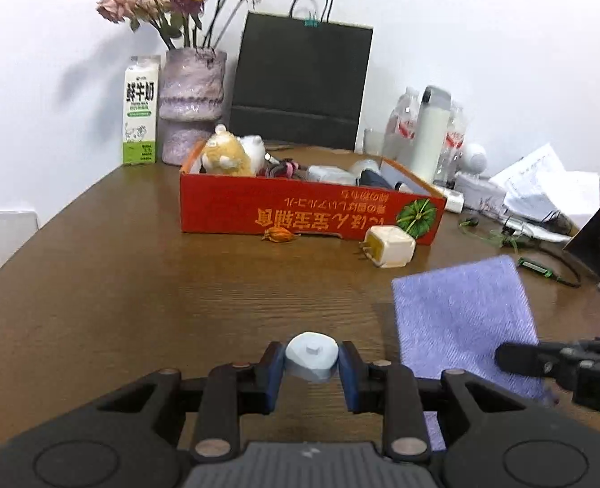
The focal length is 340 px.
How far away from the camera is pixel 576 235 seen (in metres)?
0.486

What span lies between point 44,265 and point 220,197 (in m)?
0.209

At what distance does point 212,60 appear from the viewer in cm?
54.4

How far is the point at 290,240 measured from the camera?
15.09 inches

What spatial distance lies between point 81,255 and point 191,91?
39.1cm

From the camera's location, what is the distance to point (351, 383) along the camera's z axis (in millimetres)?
101

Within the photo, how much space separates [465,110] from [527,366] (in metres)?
0.772

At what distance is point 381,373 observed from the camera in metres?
0.097

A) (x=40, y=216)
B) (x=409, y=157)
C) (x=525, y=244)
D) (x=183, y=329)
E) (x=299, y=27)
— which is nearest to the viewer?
(x=183, y=329)

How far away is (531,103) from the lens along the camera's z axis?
2.354 ft

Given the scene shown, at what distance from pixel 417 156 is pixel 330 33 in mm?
305

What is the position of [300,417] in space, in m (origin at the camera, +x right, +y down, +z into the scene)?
(0.000, 0.101, 0.179)

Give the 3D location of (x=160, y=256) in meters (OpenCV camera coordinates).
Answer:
(-0.142, 0.011, 0.321)

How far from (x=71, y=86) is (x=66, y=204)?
0.311m

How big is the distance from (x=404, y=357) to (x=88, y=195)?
49.8 centimetres

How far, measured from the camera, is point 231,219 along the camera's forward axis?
368 millimetres

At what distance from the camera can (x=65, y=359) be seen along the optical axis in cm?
18.2

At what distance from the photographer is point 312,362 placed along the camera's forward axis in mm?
129

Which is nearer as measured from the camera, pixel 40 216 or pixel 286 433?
pixel 286 433

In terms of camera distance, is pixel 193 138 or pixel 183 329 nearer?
pixel 183 329

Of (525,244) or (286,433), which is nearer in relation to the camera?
(286,433)

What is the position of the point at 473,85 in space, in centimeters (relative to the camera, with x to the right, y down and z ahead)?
(43.2, -41.2, 70.3)

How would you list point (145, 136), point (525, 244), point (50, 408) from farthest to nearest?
point (145, 136)
point (525, 244)
point (50, 408)
